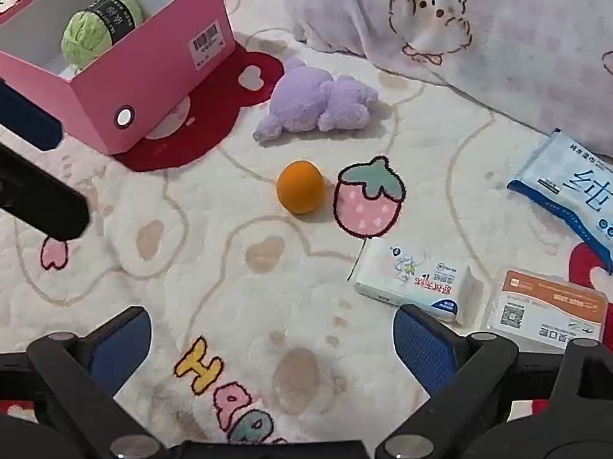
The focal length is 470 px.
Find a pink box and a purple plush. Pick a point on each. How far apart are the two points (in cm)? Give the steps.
Pink box: at (116, 101), depth ≈ 42.7 cm
Purple plush: at (307, 98), depth ≈ 42.6 cm
Gap across the image ≈ 18.4 cm
Depth gap = 42.7 - 42.6 = 0.1 cm
Distance = √(gap across the image² + depth gap²) = √(18.4² + 0.1²) = 18.4 cm
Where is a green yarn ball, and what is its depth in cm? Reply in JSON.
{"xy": [95, 28], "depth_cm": 52.7}
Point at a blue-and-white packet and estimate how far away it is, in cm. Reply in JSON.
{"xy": [563, 177], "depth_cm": 34.0}
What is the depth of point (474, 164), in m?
0.39
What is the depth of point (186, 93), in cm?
50.2
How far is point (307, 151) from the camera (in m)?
0.43
